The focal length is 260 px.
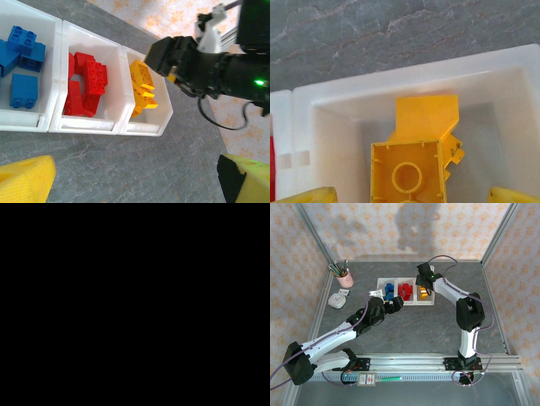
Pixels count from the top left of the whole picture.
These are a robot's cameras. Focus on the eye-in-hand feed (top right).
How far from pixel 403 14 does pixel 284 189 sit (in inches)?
6.21

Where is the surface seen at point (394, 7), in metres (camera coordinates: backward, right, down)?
(-0.221, -0.009, -0.078)

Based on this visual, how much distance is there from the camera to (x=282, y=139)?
127mm

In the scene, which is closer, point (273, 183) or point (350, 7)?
point (273, 183)

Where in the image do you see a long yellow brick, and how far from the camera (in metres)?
[408, 197], 0.120 metres

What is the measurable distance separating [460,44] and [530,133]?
0.103 meters

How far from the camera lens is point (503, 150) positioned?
18.0 centimetres

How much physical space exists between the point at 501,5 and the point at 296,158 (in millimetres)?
184

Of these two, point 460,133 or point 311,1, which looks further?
point 311,1

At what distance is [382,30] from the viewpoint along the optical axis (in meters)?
0.219

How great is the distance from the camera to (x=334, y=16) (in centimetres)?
22.9

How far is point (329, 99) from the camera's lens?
0.419 feet

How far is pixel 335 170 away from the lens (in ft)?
0.463

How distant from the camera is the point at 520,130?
0.449ft

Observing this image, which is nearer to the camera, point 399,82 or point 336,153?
point 399,82

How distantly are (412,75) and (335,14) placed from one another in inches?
5.41

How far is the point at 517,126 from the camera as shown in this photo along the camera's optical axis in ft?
0.466

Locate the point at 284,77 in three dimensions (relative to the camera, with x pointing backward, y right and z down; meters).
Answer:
(-0.224, -0.102, -0.020)
